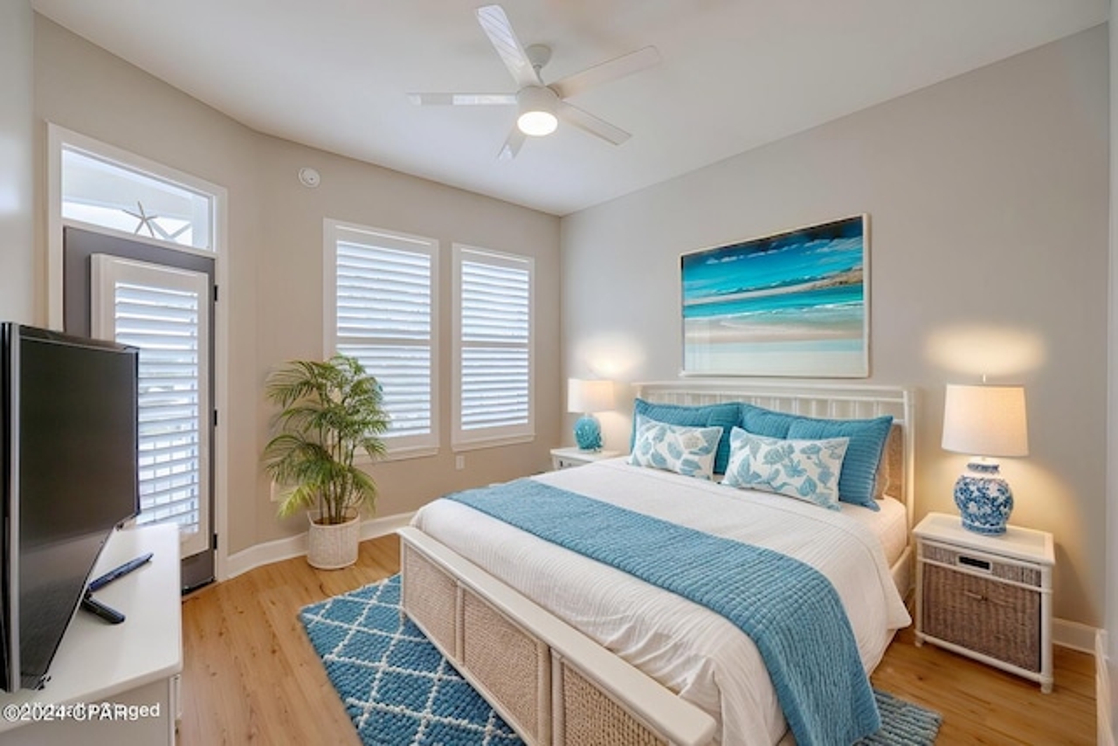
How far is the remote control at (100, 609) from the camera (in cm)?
127.5
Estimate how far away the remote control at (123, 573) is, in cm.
154.5
